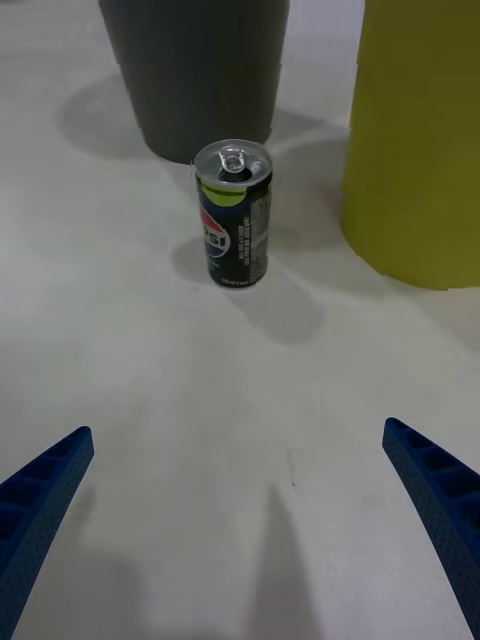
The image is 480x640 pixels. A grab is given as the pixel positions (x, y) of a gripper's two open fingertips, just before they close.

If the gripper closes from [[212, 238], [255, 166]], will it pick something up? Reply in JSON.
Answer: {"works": true}

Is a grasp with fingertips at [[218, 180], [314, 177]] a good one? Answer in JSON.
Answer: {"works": false, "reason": "finger_hits_object"}

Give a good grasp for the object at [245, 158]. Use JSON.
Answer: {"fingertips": [[184, 198], [284, 198]]}

